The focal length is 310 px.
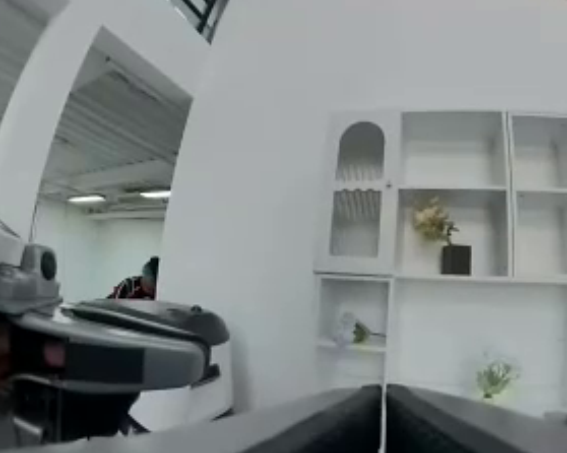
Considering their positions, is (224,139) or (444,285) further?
(224,139)

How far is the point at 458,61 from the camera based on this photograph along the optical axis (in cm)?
126.6

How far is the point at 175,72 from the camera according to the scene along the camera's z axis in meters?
2.00

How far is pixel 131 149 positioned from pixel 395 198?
3.23m

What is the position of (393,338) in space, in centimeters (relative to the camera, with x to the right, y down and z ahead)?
(36.4, 39.3, 97.4)

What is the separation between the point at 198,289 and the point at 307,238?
71.0 cm

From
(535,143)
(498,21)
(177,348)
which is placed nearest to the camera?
(177,348)

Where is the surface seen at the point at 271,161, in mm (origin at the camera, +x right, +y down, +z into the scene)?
(-71, -343, 1653)

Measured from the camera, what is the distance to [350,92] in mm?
1513

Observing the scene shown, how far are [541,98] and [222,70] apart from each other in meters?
1.95

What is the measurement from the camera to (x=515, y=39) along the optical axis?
114.5cm

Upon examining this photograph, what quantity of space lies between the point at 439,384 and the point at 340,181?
36.06 inches

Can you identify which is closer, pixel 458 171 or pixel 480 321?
pixel 480 321

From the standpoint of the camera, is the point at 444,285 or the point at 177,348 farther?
the point at 444,285

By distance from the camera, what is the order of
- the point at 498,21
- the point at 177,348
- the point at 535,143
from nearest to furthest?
the point at 177,348, the point at 535,143, the point at 498,21

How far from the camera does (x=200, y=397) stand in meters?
1.12

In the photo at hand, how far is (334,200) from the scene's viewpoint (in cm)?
114.7

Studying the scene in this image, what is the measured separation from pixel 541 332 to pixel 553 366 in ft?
0.51

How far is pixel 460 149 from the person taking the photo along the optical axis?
117.9cm

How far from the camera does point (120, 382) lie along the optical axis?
15.2 cm

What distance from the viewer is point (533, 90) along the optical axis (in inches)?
41.60

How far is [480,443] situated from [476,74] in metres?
1.66

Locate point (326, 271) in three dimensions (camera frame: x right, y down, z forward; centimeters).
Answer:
(15.0, 16.2, 110.1)
